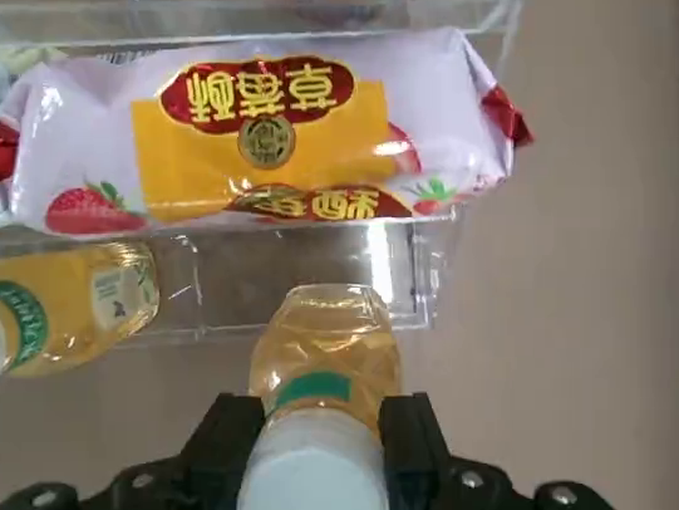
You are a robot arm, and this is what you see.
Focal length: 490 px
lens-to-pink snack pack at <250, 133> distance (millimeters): 156
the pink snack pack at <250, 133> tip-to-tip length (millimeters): 163
